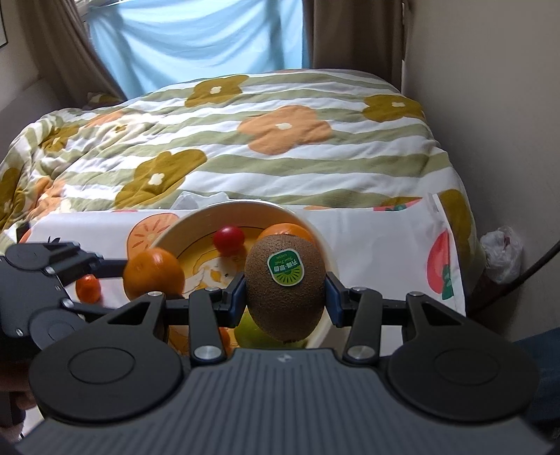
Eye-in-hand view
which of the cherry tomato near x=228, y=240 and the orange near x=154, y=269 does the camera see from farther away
the cherry tomato
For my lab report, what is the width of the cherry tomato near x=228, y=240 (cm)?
3.4 cm
